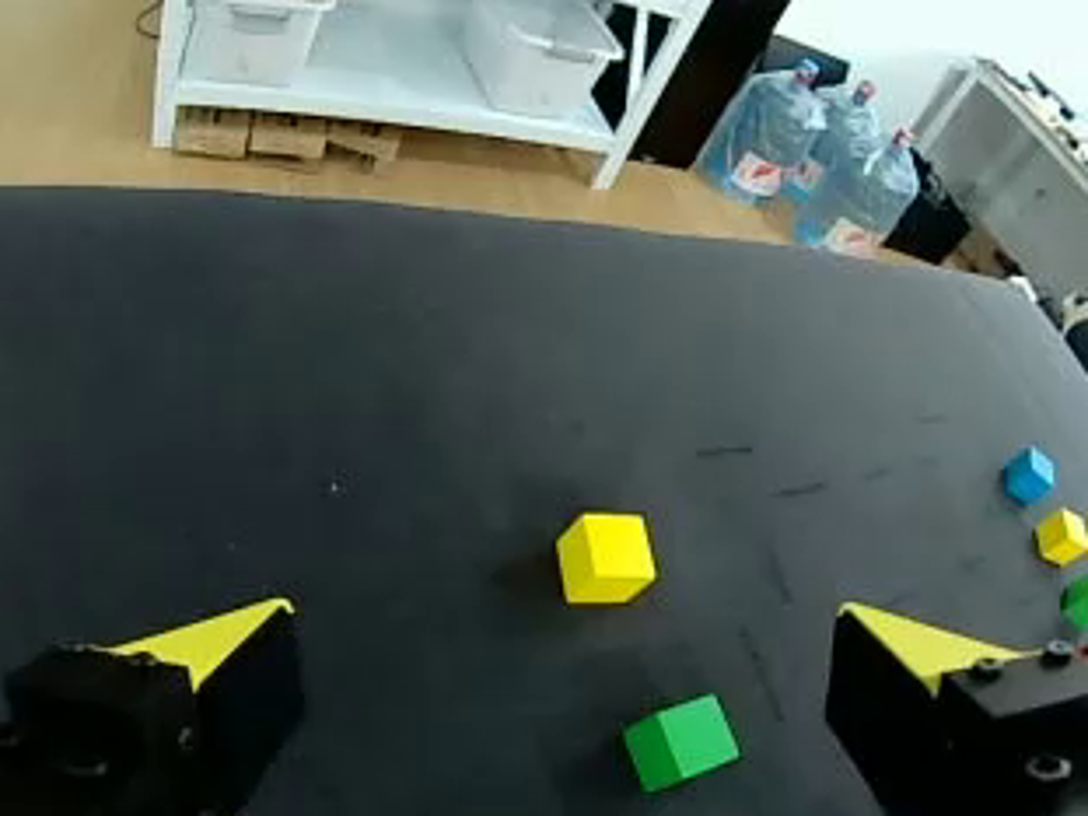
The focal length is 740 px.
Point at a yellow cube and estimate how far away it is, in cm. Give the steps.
Location: (610, 558)
Opposite edges: (557, 558), (652, 558)
Span in the image = 652 - 557 = 95 px
Real span ≈ 4.0 cm
Depth = focal length * real span / span in the image = 740 * 4.0 / 95 = 31.2 cm
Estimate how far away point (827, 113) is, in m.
2.070
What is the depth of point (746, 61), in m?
1.898
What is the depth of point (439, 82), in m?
1.666
